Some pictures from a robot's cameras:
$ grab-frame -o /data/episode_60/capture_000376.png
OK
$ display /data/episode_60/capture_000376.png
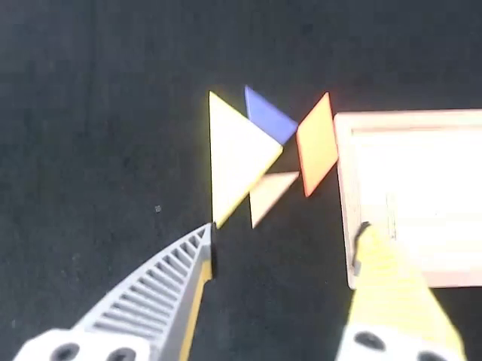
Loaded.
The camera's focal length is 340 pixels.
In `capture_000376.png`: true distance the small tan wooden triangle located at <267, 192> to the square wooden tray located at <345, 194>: 5.1 centimeters
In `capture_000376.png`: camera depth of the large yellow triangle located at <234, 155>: 23.5 centimeters
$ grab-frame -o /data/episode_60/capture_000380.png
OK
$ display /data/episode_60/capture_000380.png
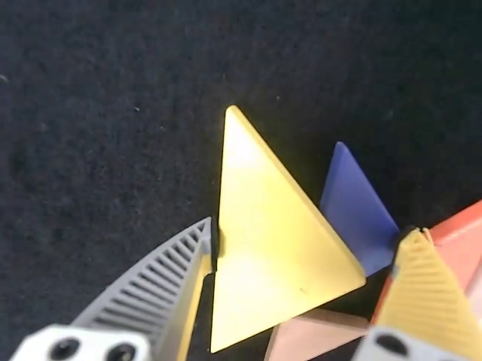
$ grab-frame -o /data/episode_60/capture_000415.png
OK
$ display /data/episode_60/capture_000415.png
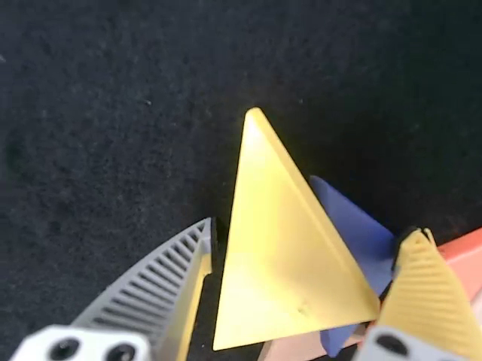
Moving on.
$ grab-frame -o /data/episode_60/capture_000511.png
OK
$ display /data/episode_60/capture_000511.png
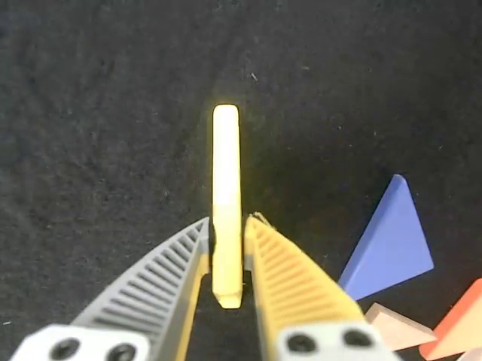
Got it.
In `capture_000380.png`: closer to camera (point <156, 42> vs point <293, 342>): point <156, 42>
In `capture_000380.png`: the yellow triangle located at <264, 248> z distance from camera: 10.6 centimeters
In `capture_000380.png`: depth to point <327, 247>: 10.1 centimeters
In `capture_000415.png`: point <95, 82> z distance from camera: 8.7 centimeters
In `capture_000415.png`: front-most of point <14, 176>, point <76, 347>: point <76, 347>
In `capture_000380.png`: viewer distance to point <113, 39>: 9.2 centimeters
